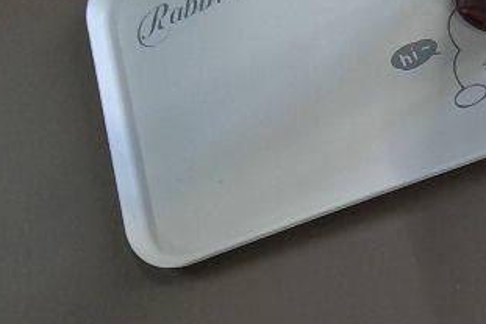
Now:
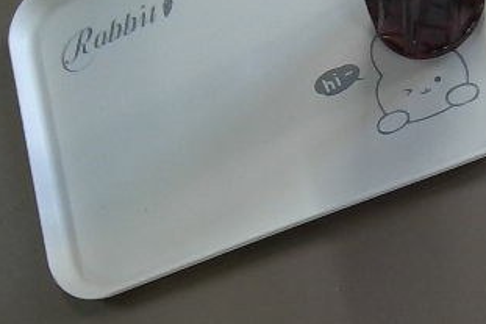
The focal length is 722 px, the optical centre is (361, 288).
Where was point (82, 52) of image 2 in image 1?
[157, 27]
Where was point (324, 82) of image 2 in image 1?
[400, 56]
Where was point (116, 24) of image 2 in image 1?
[192, 0]
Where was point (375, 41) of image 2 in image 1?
[453, 16]
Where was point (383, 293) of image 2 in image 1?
[459, 265]
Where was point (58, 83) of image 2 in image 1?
[134, 58]
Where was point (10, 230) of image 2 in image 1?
[86, 201]
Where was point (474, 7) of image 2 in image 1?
out of view
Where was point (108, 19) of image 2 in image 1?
out of view
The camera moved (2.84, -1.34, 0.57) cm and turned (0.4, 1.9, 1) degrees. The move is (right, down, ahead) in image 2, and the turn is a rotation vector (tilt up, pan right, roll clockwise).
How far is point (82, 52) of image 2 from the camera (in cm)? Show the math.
Match in image 1: (157, 27)
Lens distortion: small
Without the rotation = (157, 27) rotated by (-0.4, -1.9, -1) degrees = (127, 34)
Parallax in x = 127 - 82 = 45 px
Pixels from centre = 127 - 361 = -234 px
Depth = (focal length * move right - pixels from centre * move ahead) / parallax = (722 * 2.84 - (-234) * 0.57) / 45 = (2050.48 - (-133.38)) / 45 = 2183.86 / 45 = 48.5 cm
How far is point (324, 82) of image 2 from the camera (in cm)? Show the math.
Match in image 1: (400, 56)
Lens distortion: small
Without the rotation = (400, 56) rotated by (-0.4, -1.9, -1) degrees = (372, 61)
Parallax in x = 372 - 324 = 48 px
Pixels from centre = 372 - 361 = 11 px
Depth = (focal length * move right - pixels from centre * move ahead) / parallax = (722 * 2.84 - 11 * 0.57) / 48 = (2050.48 - 6.27) / 48 = 2044.21 / 48 = 42.6 cm
